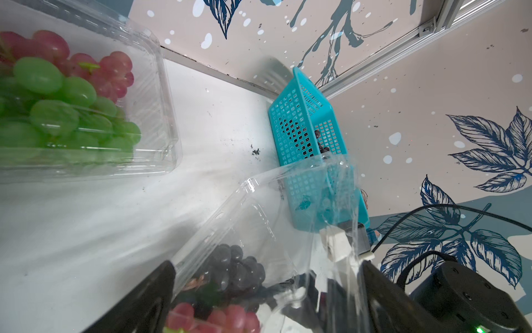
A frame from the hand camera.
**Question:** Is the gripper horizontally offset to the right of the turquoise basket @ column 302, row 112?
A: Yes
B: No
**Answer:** B

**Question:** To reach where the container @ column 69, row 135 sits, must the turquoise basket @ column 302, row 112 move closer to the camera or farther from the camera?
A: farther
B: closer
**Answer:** B

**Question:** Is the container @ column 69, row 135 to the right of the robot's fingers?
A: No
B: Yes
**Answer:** A

